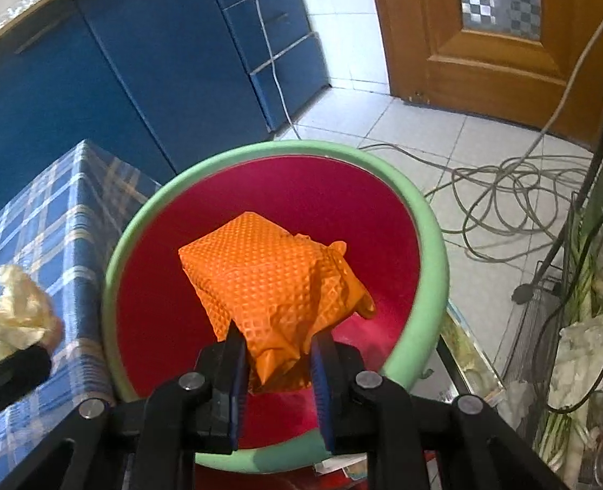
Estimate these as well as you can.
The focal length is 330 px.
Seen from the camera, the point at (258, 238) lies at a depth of 5.3 inches.
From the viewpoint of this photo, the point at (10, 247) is 10.3 inches away.
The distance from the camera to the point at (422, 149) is 38.0 inches.
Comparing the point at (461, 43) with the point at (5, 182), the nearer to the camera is the point at (5, 182).
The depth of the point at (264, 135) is 44.1 inches.
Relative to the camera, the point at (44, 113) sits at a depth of 20.0 inches.
